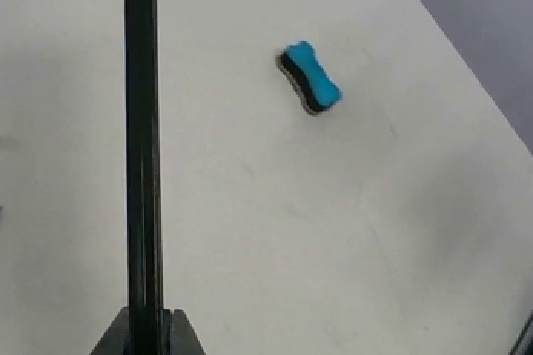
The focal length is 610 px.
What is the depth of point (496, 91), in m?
0.840
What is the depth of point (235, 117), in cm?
55.3
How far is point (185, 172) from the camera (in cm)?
50.4
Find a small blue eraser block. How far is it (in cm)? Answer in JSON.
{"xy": [317, 92], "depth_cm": 58.8}
